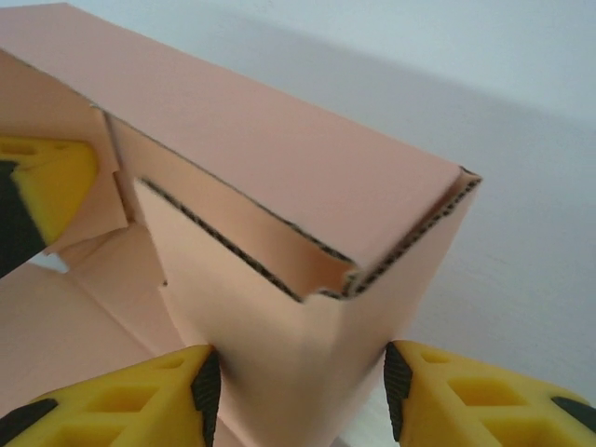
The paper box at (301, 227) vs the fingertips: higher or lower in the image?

higher

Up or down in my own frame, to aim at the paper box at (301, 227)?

up

